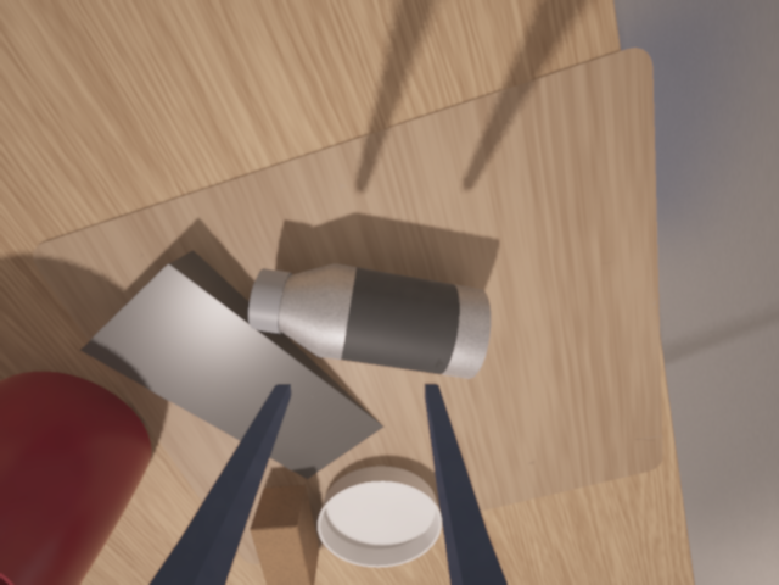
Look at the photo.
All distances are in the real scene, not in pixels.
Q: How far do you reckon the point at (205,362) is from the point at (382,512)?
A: 17 centimeters
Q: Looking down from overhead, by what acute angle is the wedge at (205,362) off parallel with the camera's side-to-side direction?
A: 50 deg
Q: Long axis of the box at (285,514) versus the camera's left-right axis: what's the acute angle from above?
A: 86 deg
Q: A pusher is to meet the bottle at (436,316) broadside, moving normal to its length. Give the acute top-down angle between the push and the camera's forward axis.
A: 11 deg
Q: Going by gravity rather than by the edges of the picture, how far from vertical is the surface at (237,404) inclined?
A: 81 deg
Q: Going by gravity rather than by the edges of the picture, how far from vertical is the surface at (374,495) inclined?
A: 90 deg
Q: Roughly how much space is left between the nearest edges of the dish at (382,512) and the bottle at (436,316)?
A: 10 centimeters
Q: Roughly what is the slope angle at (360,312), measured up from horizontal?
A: 28 deg
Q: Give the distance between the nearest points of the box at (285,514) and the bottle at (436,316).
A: 12 centimeters
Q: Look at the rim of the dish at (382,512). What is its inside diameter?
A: 8 centimeters
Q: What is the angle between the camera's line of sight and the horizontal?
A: 68 deg
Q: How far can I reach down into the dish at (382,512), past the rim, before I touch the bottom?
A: 1 centimeter
